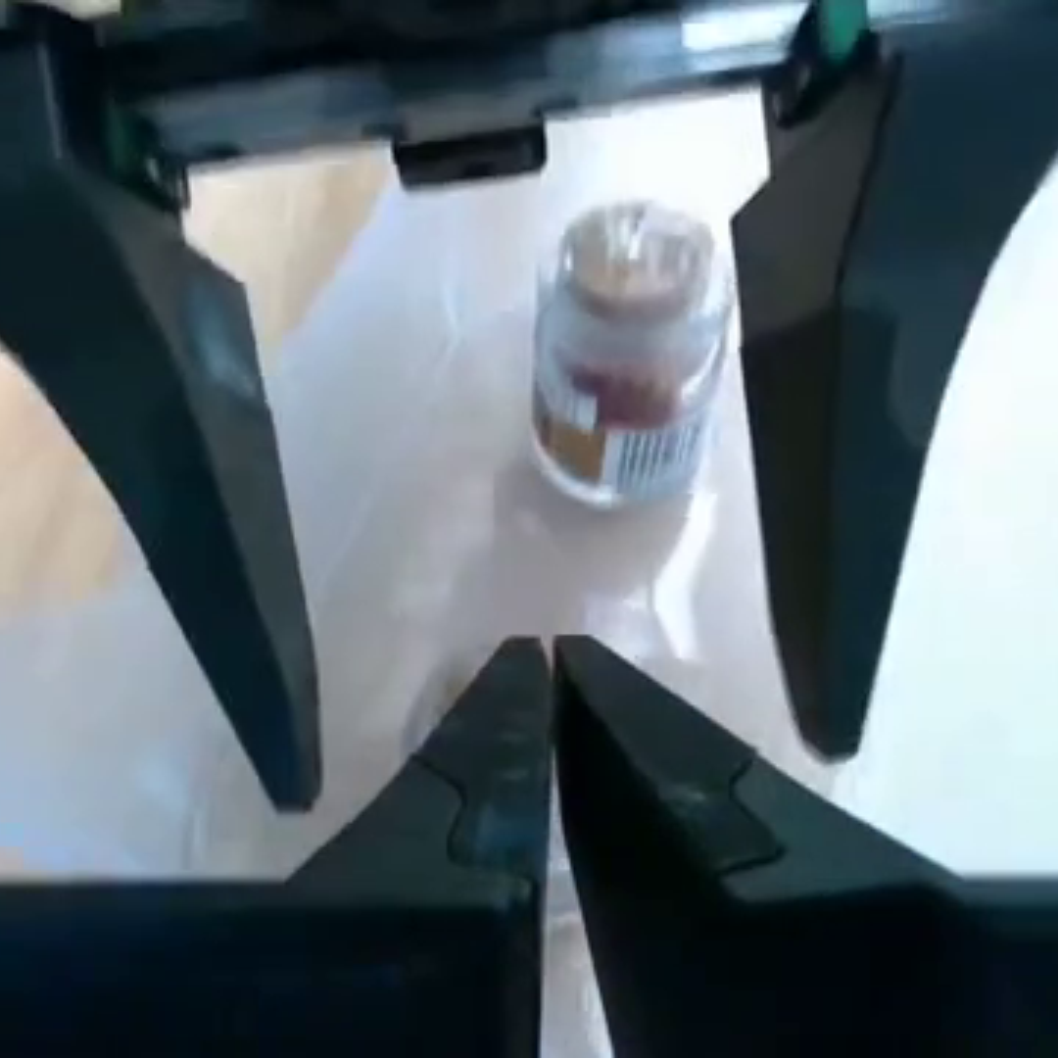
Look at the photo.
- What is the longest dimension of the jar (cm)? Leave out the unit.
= 6.6
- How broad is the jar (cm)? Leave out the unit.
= 3.8
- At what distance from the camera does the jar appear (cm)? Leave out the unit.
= 18.4
